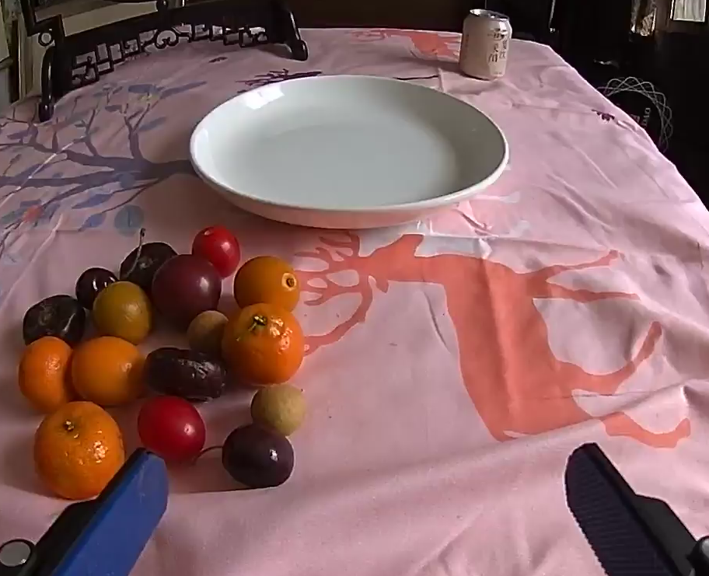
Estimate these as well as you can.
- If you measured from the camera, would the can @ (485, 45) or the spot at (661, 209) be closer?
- The spot at (661, 209).
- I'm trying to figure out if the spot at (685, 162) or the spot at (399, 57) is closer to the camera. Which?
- The spot at (399, 57).
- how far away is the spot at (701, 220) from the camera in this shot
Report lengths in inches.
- 13.4 inches.
